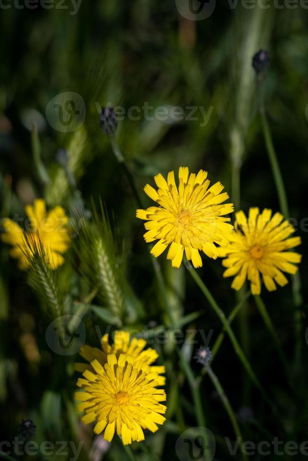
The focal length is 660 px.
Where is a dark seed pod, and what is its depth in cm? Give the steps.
Pixel: (108, 120)
Edges: (106, 107), (110, 135)
Size in the image = √((110 − 106)² + (135 − 107)²) = 28 px
Physical size ≈ 1.1 cm
Depth = focal length × physical size / size in the image = 660 × 1.1 / 28 = 25.9 cm
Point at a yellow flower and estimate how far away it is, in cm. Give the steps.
Pixel: (186, 217)
Edges: (172, 171), (201, 265)
Size in the image = √((201 − 172)² + (265 − 171)²) = 98 px
Physical size ≈ 3.7 cm
Depth = focal length × physical size / size in the image = 660 × 3.7 / 98 = 24.9 cm
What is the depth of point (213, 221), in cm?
24.5
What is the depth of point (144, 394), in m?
0.243
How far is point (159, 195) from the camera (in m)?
0.243
